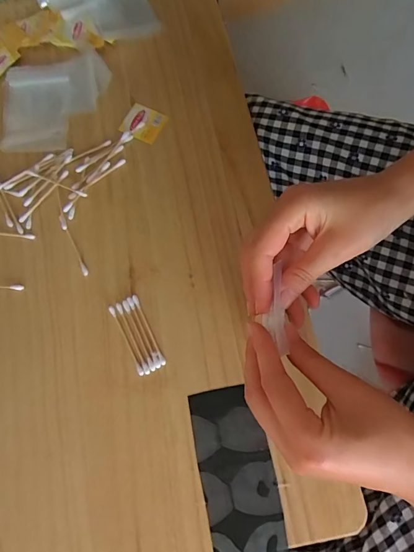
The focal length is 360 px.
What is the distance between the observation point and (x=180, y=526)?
296 millimetres

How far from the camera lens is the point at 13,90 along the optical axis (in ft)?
1.400

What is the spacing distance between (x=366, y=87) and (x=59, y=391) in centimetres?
139.1

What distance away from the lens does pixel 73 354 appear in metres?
0.341

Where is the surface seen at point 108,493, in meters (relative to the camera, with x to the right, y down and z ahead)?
(-0.084, 0.185, 0.309)

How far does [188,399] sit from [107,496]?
0.341ft

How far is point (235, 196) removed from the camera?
1.239 ft

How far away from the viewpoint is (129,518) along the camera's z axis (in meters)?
0.303

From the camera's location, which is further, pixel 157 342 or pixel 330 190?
pixel 157 342

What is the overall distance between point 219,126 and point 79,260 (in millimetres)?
213

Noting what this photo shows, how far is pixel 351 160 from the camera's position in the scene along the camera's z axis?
14.83 inches

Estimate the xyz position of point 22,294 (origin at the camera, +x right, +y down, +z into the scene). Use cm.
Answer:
(-18.2, 1.9, 35.7)

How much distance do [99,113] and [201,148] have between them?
12.3 cm

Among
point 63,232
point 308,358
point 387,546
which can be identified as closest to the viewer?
point 308,358

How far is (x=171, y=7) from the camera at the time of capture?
0.469 metres

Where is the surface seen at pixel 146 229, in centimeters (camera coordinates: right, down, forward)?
(-6.2, -4.8, 37.2)

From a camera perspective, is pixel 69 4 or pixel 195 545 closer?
pixel 195 545

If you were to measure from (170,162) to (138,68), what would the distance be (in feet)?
0.435

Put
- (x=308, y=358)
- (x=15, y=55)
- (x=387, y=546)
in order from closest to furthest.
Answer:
(x=308, y=358), (x=387, y=546), (x=15, y=55)

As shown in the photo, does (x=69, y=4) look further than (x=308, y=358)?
Yes

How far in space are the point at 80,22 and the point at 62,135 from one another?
0.155 metres

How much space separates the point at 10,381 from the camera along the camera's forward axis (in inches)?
13.40

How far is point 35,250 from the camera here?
0.366 metres
